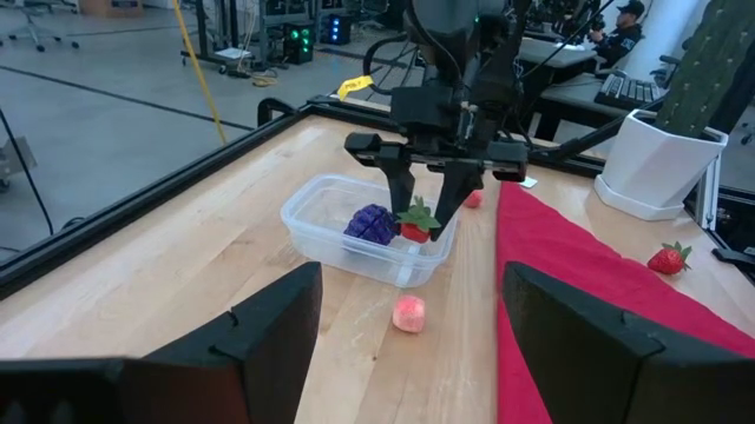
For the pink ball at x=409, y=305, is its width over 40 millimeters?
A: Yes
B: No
B
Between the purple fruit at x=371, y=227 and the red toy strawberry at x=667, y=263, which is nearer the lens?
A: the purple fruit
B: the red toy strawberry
A
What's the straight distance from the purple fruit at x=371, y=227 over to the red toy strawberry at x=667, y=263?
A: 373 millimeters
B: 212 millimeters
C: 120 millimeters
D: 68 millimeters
A
